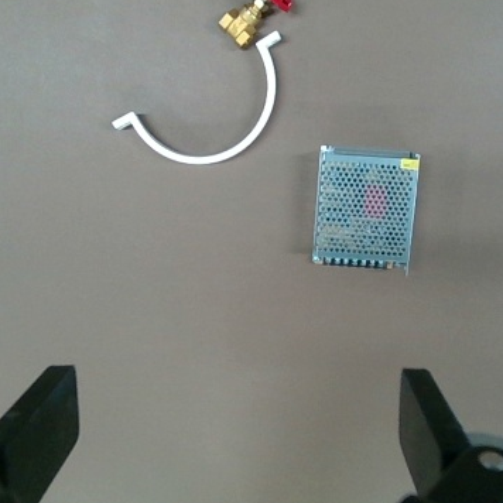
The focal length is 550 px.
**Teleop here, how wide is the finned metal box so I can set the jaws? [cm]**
approx. 10.0 cm

